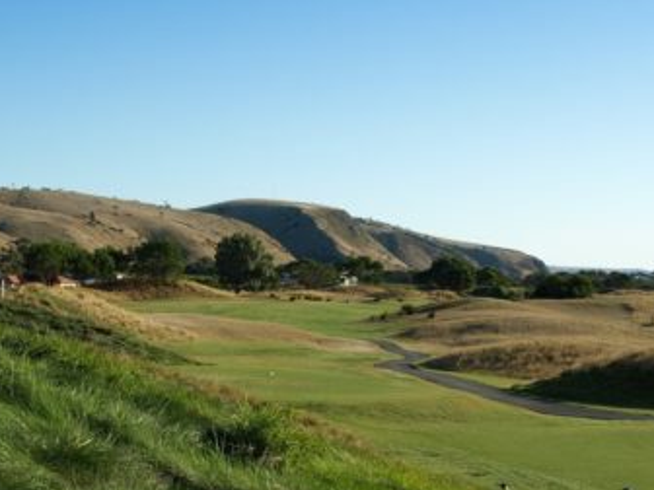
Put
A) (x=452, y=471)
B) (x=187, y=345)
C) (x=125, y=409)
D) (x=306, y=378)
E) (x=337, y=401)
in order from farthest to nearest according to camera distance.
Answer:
(x=187, y=345), (x=306, y=378), (x=337, y=401), (x=452, y=471), (x=125, y=409)

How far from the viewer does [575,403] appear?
41793 millimetres

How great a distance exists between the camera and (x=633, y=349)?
55.2 metres

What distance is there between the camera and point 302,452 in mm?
9376

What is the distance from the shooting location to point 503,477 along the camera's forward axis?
16.9 meters

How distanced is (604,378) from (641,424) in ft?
55.5

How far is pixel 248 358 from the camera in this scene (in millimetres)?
50241

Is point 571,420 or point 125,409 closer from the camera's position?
point 125,409

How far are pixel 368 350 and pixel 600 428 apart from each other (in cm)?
3671

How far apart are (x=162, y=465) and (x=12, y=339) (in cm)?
384

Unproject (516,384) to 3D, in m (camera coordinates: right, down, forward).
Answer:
(8.96, 6.62, 49.34)

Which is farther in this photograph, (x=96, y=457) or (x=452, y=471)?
(x=452, y=471)

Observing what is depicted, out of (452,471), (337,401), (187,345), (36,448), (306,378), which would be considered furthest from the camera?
(187,345)

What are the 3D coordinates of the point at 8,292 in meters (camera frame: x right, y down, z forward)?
(-16.91, 2.52, 53.79)

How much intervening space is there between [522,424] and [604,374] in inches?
762

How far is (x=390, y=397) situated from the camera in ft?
110

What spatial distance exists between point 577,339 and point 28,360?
58.4m

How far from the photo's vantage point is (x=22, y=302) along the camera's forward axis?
46398 millimetres

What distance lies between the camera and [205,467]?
739cm

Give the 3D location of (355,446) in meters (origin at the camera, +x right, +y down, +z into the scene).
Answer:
(0.40, 2.83, 14.40)

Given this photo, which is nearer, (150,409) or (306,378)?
(150,409)

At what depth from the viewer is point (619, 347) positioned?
59555 mm

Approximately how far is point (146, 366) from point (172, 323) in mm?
48413
